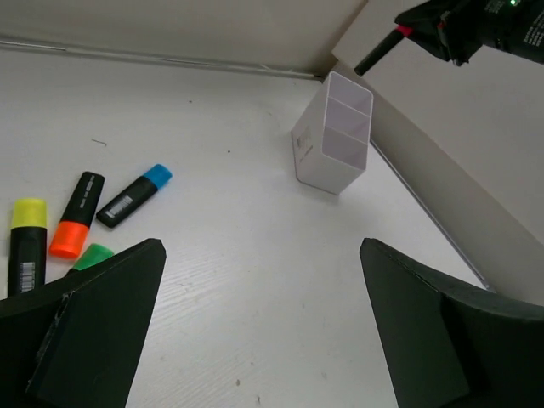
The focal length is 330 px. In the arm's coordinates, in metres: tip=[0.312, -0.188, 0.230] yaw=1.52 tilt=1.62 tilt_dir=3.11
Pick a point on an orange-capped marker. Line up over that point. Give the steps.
Orange-capped marker: at (70, 235)
Going straight down, the gripper lands at: (151, 374)
Offset right in the image ~ -0.104 m
Offset up in the image ~ 0.104 m
Image right, in the arm's axes = (cos(yaw), sin(yaw)) = (cos(1.52), sin(1.52)) = (0.051, 0.999)
Image up, in the arm's axes = (-sin(yaw), cos(yaw)) = (-0.999, 0.051)
Move = offset right * image right + offset up * image up = -0.104 * (0.051, 0.999) + 0.104 * (-0.999, 0.051) = (-0.109, -0.099) m
Goal = tip + move = (0.312, -0.188) + (-0.109, -0.099) = (0.203, -0.287) m
Distance to move = sqrt((-0.109)**2 + (-0.099)**2) = 0.147 m
Lined up to begin with (within 0.02 m)? 0.147 >= 0.02, so no
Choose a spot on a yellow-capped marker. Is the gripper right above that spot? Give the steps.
Yellow-capped marker: at (29, 221)
Going straight down, the gripper lands at: (151, 374)
Offset right in the image ~ -0.142 m
Offset up in the image ~ 0.107 m
Image right, in the arm's axes = (cos(yaw), sin(yaw)) = (cos(1.52), sin(1.52)) = (0.051, 0.999)
Image up, in the arm's axes = (-sin(yaw), cos(yaw)) = (-0.999, 0.051)
Move = offset right * image right + offset up * image up = -0.142 * (0.051, 0.999) + 0.107 * (-0.999, 0.051) = (-0.114, -0.136) m
Goal = tip + move = (0.312, -0.188) + (-0.114, -0.136) = (0.198, -0.324) m
Distance to move = sqrt((-0.114)**2 + (-0.136)**2) = 0.177 m
Lined up (within 0.02 m)? 0.177 >= 0.02, so no
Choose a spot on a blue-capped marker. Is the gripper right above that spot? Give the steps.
Blue-capped marker: at (157, 176)
Going straight down, the gripper lands at: (151, 374)
Offset right in the image ~ -0.048 m
Offset up in the image ~ 0.212 m
Image right, in the arm's axes = (cos(yaw), sin(yaw)) = (cos(1.52), sin(1.52)) = (0.051, 0.999)
Image up, in the arm's axes = (-sin(yaw), cos(yaw)) = (-0.999, 0.051)
Move = offset right * image right + offset up * image up = -0.048 * (0.051, 0.999) + 0.212 * (-0.999, 0.051) = (-0.214, -0.037) m
Goal = tip + move = (0.312, -0.188) + (-0.214, -0.037) = (0.098, -0.225) m
Distance to move = sqrt((-0.214)**2 + (-0.037)**2) = 0.217 m
Lined up (within 0.02 m)? 0.217 >= 0.02, so no
